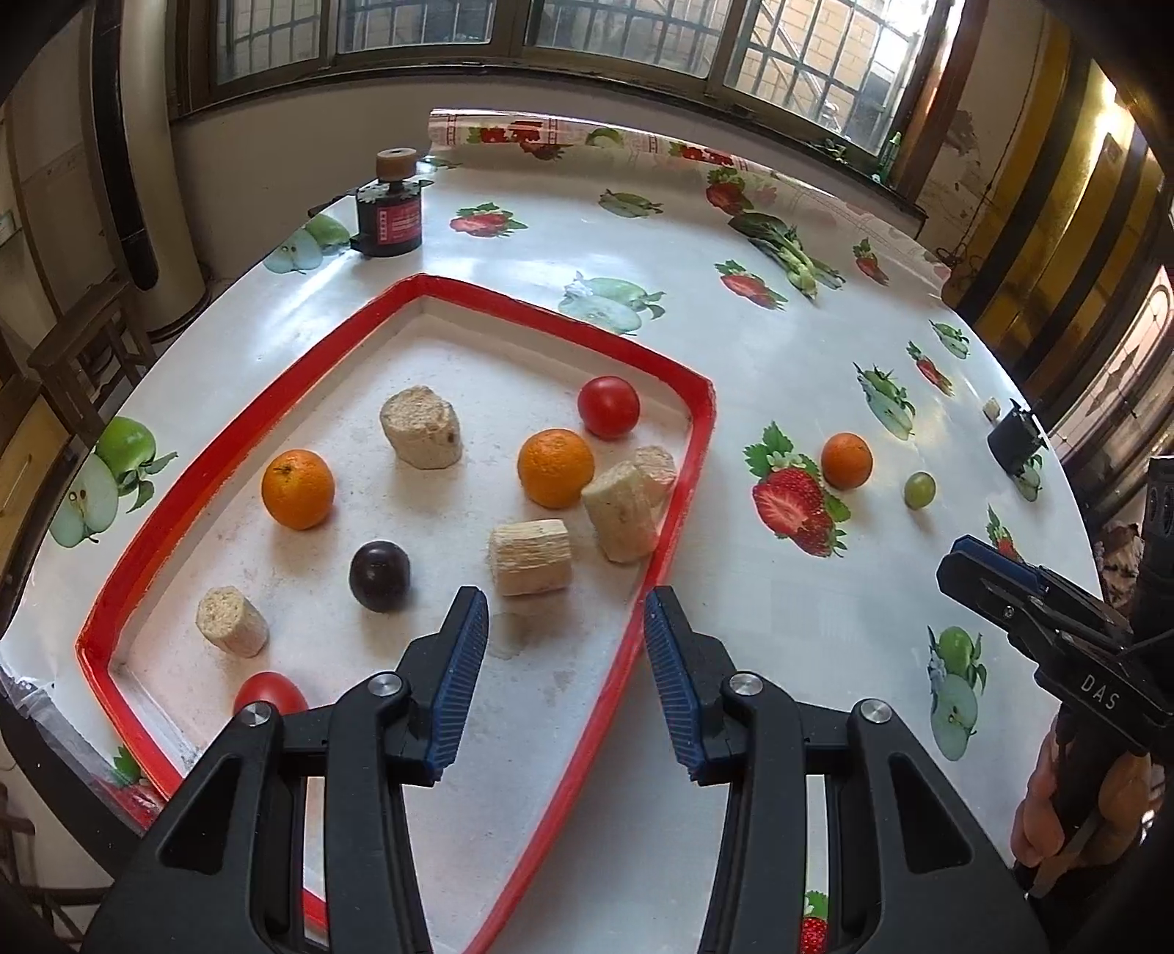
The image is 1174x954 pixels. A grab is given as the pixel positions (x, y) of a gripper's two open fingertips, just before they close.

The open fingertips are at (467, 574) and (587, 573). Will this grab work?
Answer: Yes

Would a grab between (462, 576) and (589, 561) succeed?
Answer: Yes

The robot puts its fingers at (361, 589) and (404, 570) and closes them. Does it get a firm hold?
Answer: No

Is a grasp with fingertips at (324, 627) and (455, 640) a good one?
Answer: No

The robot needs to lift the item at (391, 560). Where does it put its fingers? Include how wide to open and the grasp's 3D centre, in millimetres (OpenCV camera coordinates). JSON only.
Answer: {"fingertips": [[333, 611], [435, 558]], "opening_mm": 48, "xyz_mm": [-72, 41, 168]}

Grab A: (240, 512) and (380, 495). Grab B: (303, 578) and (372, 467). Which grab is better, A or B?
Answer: A

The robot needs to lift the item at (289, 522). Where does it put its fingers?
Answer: [[258, 536], [354, 473]]

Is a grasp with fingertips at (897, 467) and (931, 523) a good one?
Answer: Yes

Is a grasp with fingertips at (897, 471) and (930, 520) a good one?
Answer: Yes

